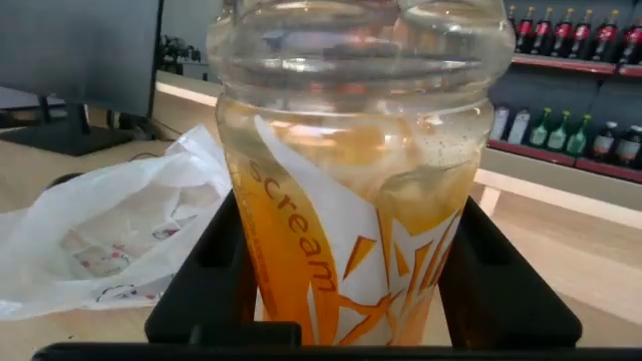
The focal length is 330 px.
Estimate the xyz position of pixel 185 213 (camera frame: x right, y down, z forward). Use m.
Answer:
(-0.213, 0.048, 0.510)

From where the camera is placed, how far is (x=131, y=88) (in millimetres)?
656

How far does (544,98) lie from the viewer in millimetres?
1765

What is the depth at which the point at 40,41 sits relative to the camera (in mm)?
693

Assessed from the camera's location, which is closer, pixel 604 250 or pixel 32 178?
pixel 604 250

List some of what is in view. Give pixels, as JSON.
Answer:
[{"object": "bottle", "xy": [357, 191]}]

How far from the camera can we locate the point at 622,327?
37.9 cm

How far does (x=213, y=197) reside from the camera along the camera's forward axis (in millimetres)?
513

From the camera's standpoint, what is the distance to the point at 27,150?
0.712m

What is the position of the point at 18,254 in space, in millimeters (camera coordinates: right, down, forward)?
(-331, 78, 355)

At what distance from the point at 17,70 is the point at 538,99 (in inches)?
84.73

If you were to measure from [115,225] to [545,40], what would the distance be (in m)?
1.934

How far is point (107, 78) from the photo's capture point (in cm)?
65.6

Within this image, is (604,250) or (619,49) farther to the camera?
(619,49)

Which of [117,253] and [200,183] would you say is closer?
[117,253]

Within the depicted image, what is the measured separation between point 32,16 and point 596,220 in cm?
106.2

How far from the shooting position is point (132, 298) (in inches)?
12.01

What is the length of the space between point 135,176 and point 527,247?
1.839 feet
